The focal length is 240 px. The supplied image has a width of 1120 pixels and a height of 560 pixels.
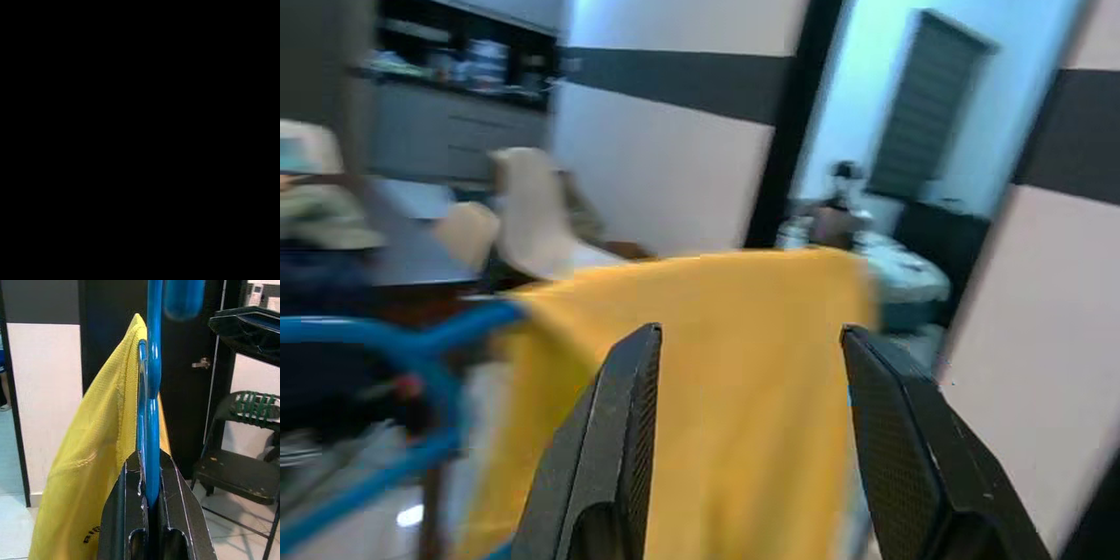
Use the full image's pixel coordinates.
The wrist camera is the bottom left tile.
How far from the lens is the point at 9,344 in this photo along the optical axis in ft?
3.09

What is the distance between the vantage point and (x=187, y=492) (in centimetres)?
7.7

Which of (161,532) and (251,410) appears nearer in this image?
(161,532)

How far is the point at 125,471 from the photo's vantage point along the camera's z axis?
0.265 feet

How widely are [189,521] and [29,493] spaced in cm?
122.1

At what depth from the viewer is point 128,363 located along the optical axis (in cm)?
14.0

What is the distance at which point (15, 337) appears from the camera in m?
0.94

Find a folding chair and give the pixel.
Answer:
[249,455]

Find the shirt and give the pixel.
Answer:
[90, 472]

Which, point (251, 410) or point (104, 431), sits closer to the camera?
point (104, 431)

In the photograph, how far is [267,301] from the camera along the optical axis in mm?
1047

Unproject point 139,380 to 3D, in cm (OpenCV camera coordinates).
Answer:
(0.0, -2.0, 11.5)

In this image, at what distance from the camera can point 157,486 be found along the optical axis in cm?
7.6

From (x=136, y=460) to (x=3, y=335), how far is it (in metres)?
1.08

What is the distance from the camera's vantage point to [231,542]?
1.03 m

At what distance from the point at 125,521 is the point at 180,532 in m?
0.01

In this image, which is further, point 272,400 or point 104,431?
point 272,400

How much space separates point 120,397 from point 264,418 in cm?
103.7

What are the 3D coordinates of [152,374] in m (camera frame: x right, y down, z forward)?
(0.004, -0.015, 0.077)

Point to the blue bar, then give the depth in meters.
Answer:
[152,396], 0.085 meters
